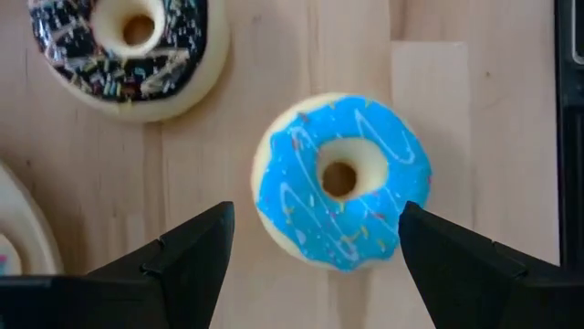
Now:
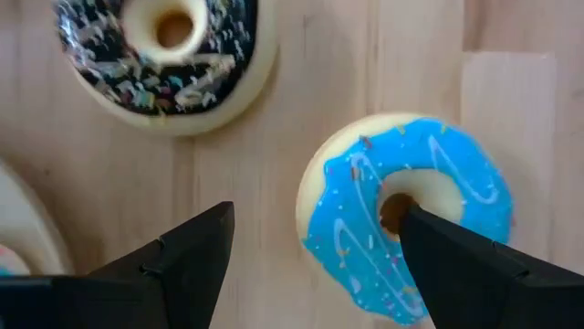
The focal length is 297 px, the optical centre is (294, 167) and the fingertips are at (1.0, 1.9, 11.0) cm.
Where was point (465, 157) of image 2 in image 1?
[386, 126]
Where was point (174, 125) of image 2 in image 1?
[140, 111]
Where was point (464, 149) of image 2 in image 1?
[384, 119]
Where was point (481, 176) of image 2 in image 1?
[400, 142]
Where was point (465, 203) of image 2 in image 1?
[389, 164]
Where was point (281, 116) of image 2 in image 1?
[237, 102]
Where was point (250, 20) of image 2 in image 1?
[201, 18]
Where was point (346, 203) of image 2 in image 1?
[289, 169]
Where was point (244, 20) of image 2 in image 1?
[196, 18]
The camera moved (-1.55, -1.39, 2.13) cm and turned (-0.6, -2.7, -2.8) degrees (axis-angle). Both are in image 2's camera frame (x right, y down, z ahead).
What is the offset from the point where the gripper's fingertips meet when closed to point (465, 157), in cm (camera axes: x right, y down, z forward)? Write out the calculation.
Same point in image 1: (386, 126)
Lens distortion: small
With the camera's turn undone = (386, 126) rotated by (0.6, 2.7, 2.8) degrees = (404, 127)
Parallax in x = 404 - 465 = -61 px
Pixels from centre = 404 - 294 = 110 px
Depth = (focal length * move right - pixels from centre * move ahead) / parallax = (297 * (-1.55) - 110 * 2.13) / (-61) = (-460.35 - 234.3) / (-61) = -694.65 / (-61) = 11.4 cm
Right of the camera = (x - centre x) * depth / focal length = (465 - 294) * 11.4 / 297 = 6.6 cm
Down from the camera = (y - centre y) * depth / focal length = (157 - 167) * 11.4 / 297 = -0.4 cm
From the fingertips = (right, down, depth) - fingertips = (6.6, -0.4, 11.4) - (1.0, 1.9, 11.0) = (5.6, -2.3, 0.4) cm
Is that point where the fingertips would close? no
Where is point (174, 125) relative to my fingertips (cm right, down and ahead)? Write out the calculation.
Same point in image 1: (140, 111)
Lens distortion: small
With the camera's turn undone = (140, 111) rotated by (0.6, 2.7, 2.8) degrees = (160, 102)
Parallax in y = 102 - 125 = -23 px
Pixels from centre = 102 - 167 = -65 px
Depth = (focal length * move down - pixels from centre * move ahead) / parallax = (297 * (-1.39) - (-65) * 2.13) / (-23) = (-412.83 - (-138.45)) / (-23) = -274.38 / (-23) = 11.9 cm
Right of the camera = (x - centre x) * depth / focal length = (174 - 294) * 11.9 / 297 = -4.8 cm
Down from the camera = (y - centre y) * depth / focal length = (125 - 167) * 11.9 / 297 = -1.7 cm
From the fingertips = (right, down, depth) - fingertips = (-4.8, -1.7, 11.9) - (1.0, 1.9, 11.0) = (-5.8, -3.6, 0.9) cm
Is that point where the fingertips would close? no
